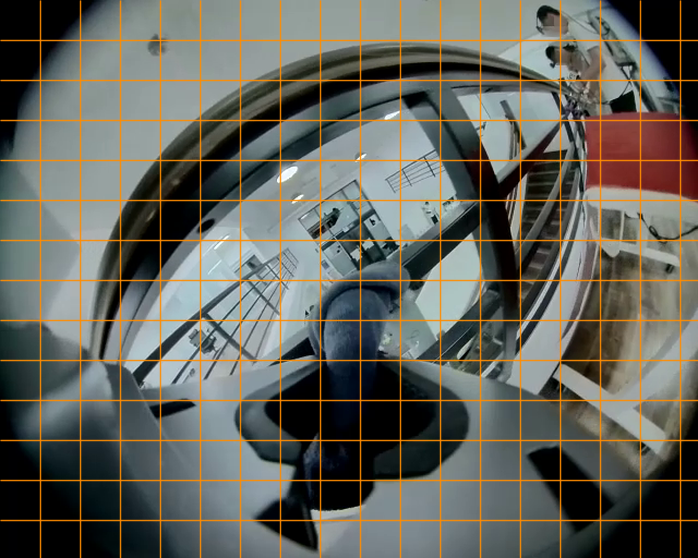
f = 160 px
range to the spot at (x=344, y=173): 718 cm
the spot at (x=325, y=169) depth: 589 cm
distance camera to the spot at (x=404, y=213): 863 cm
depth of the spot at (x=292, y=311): 297 cm
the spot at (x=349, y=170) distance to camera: 726 cm
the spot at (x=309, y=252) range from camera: 826 cm
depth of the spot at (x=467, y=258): 226 cm
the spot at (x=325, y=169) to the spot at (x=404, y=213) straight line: 489 cm
